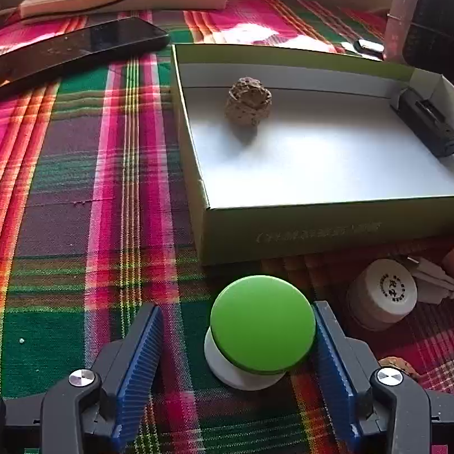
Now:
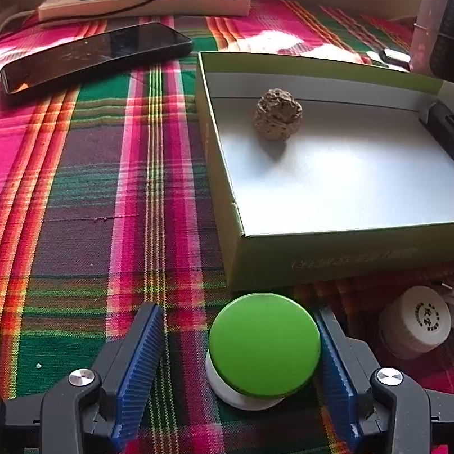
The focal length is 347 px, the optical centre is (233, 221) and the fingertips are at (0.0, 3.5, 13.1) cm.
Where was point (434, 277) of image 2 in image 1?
[401, 252]
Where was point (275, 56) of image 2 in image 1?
[249, 47]
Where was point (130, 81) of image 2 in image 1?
[108, 74]
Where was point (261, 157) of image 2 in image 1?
[232, 142]
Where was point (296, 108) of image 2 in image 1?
[265, 94]
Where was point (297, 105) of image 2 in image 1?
[266, 92]
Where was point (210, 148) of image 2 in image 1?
[181, 134]
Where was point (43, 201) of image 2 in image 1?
[26, 188]
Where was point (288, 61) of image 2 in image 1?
[260, 51]
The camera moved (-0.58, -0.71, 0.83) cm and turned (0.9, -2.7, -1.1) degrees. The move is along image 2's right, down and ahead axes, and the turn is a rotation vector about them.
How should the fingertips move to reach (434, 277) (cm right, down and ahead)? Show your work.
Same point in image 1: (401, 252)
Lens distortion: too large to triangulate
Estimated depth ≈ 15.1 cm
Right of the camera ≈ 10.0 cm
Down from the camera ≈ 2.8 cm
Offset = (right, down, depth) - fingertips = (10.0, 2.8, 15.1) - (0.0, 3.5, 13.1) = (10.0, -0.7, 2.0) cm
If I closed now, would that point be between the fingertips? no
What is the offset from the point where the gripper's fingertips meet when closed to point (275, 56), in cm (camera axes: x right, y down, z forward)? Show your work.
Same point in image 1: (249, 47)
Lens distortion: too large to triangulate
Estimated depth ≈ 20.6 cm
Right of the camera ≈ 2.8 cm
Down from the camera ≈ -10.7 cm
Offset = (right, down, depth) - fingertips = (2.8, -10.7, 20.6) - (0.0, 3.5, 13.1) = (2.8, -14.2, 7.5) cm
If I closed now, would that point be between the fingertips? no
